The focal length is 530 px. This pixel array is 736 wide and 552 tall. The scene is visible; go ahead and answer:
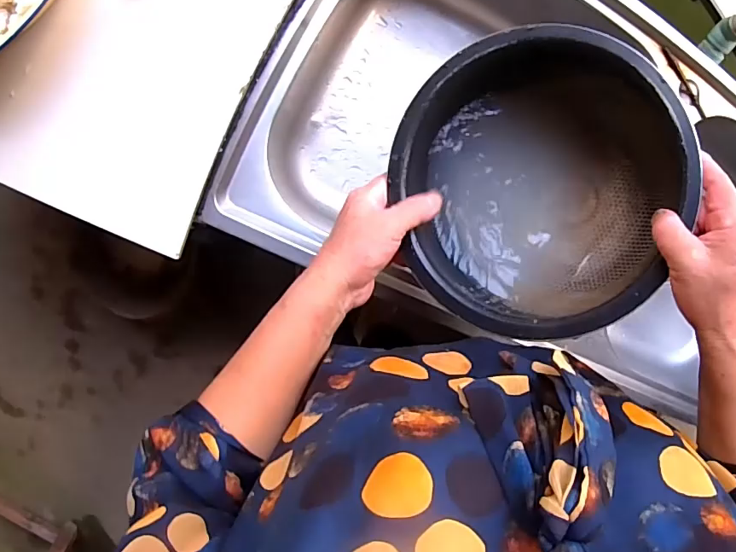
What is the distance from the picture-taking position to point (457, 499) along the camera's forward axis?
0.652ft

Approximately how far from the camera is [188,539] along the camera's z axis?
24.8cm

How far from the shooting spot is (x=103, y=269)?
107.1 centimetres

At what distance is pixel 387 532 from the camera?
0.182 metres

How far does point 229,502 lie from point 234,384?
0.080 m

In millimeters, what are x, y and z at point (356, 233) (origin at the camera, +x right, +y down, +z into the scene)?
(-9, -30, 374)

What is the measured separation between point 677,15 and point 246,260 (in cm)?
88.1

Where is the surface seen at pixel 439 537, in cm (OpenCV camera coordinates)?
(2.4, 10.0, 18.3)

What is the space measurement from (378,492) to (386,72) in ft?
1.931

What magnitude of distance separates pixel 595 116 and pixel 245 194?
344 mm

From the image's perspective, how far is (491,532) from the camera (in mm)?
191

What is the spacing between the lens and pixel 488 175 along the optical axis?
462 mm

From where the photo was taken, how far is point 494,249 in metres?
0.467

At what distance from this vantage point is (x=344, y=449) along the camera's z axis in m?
0.229

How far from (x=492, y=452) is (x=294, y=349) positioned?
177 millimetres

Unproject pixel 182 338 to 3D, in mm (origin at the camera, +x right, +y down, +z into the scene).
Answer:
(-413, 128, 1099)

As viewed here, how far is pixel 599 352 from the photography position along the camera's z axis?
1.884ft

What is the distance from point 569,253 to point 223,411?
33.5 cm
